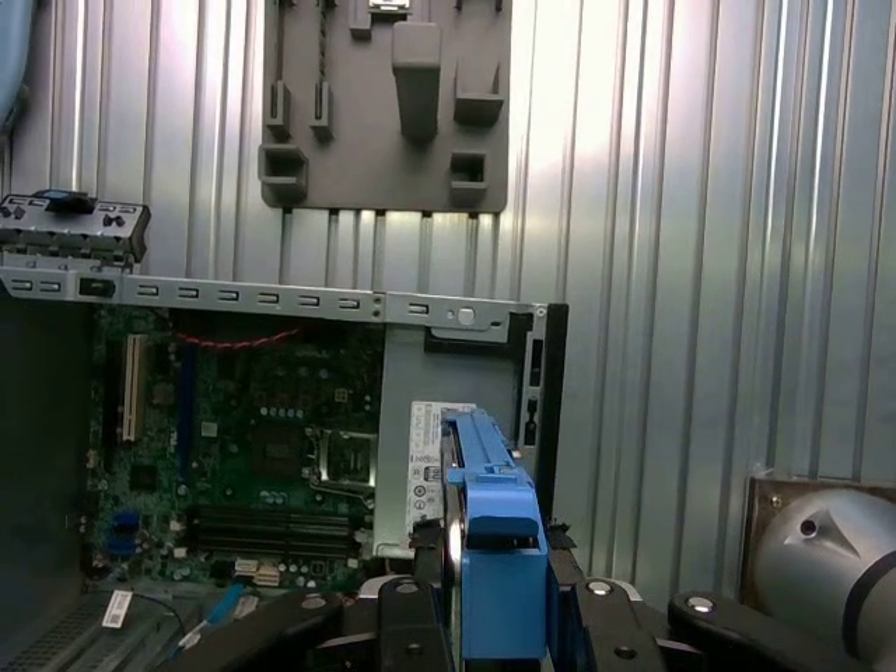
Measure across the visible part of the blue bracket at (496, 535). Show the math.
True size ≈ 1.9 cm
Edge pixels: (465, 538), (542, 531)
Size in the image = √((542 − 465)² + (538 − 531)²) = 77 px
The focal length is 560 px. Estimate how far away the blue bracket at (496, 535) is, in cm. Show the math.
Distance = focal length × true size / size in the image = 560 × 1.9 / 77 = 13.8 cm
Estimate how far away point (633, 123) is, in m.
0.476
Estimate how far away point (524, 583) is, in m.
0.133
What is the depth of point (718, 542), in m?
0.487
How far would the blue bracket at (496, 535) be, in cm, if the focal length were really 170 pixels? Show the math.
Distance = focal length × true size / size in the image = 170 × 1.9 / 77 = 4.2 cm
